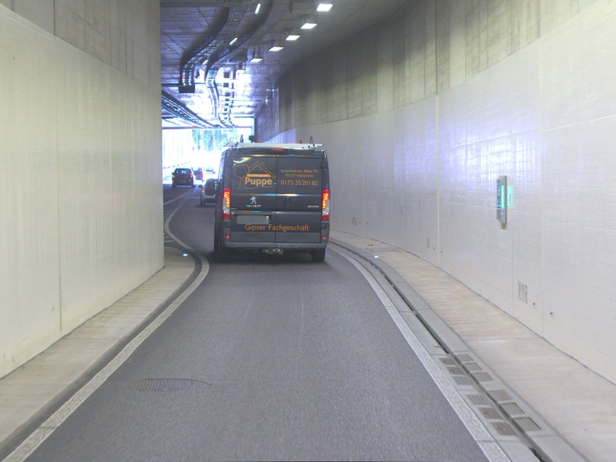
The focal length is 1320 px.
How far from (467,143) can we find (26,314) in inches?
416

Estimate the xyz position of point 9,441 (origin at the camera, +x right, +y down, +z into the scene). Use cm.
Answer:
(-183, 128, 813)

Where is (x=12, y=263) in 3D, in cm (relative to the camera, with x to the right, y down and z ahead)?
(-241, 26, 1077)

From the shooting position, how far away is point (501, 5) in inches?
663

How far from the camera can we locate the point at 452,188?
22.7 meters

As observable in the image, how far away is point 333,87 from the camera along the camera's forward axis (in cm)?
3850

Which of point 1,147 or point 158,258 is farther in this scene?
point 158,258

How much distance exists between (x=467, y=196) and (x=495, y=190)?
300 centimetres

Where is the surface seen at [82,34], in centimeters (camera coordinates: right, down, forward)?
(-242, -209, 1414)

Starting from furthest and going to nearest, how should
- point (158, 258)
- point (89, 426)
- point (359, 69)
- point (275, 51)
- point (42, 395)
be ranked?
point (275, 51), point (359, 69), point (158, 258), point (42, 395), point (89, 426)

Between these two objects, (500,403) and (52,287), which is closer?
(500,403)

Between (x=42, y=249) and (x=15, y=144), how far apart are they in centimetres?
137

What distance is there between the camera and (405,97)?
29.1 metres

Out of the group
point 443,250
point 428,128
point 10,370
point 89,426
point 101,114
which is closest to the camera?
point 89,426

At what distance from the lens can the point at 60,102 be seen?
42.4 ft

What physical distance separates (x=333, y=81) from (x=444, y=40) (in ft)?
49.7

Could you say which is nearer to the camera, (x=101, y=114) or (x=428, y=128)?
(x=101, y=114)

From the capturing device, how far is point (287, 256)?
77.6 ft

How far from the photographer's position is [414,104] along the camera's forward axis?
91.6 ft

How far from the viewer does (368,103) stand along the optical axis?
33.8m

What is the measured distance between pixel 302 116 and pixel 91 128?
30.4 m

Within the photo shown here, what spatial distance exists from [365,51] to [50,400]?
25087mm

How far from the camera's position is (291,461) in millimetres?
7777
